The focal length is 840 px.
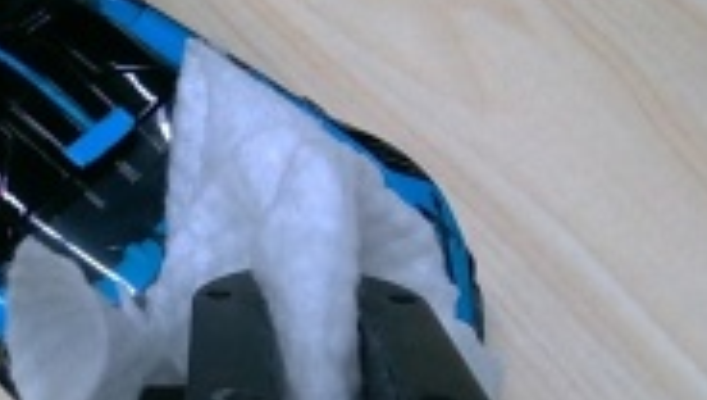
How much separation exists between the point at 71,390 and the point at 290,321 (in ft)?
0.09

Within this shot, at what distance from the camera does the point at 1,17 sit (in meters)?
0.14

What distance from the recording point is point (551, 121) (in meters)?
0.17

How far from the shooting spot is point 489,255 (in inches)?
6.06

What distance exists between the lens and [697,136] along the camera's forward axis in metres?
0.17

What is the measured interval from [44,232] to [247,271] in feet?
0.16

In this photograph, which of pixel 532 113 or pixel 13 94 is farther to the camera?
pixel 532 113

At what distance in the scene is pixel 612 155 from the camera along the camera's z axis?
16.9 centimetres

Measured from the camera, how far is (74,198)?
0.427 feet

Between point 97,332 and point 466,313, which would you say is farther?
point 466,313

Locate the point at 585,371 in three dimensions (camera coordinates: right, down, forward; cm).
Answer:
(3.8, 2.8, 14.3)

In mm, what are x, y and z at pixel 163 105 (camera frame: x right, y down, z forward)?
(-33, -16, 142)

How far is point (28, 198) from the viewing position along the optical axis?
129 millimetres

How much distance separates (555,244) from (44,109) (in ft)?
0.30

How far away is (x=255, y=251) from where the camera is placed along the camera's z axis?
0.09m

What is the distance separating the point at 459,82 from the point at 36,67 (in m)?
0.08

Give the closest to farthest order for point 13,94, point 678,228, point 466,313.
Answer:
1. point 466,313
2. point 13,94
3. point 678,228

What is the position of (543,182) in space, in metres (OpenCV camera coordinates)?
(0.034, -0.003, 0.164)

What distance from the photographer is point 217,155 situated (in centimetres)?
9.9

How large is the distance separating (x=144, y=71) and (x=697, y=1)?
12.0 centimetres

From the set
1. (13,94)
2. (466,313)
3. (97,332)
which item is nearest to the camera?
(97,332)

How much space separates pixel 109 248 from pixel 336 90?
6.8cm

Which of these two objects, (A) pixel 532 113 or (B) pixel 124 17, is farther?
(A) pixel 532 113
